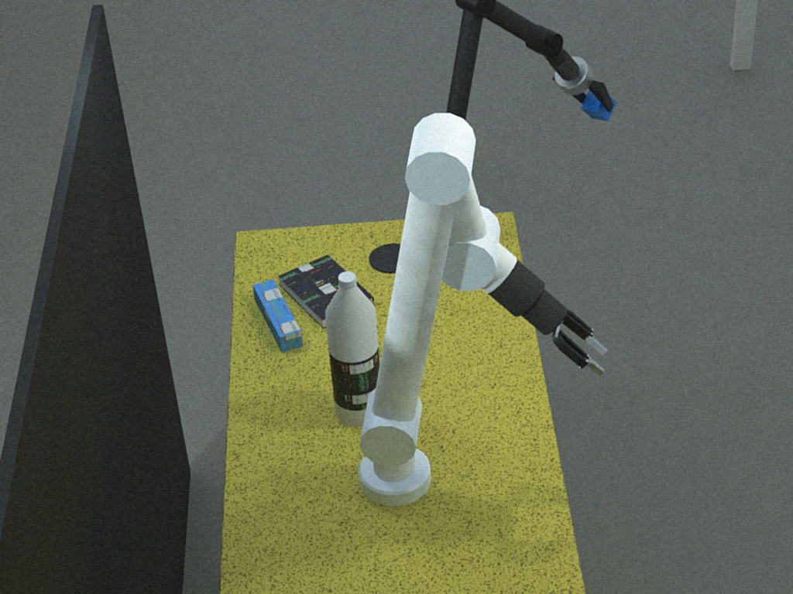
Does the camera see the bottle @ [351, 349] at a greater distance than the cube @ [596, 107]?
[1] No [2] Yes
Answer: 1
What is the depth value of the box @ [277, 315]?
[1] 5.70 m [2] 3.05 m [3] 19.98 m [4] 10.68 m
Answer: 2
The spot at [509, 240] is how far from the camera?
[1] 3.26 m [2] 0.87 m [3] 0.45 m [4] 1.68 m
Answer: 1
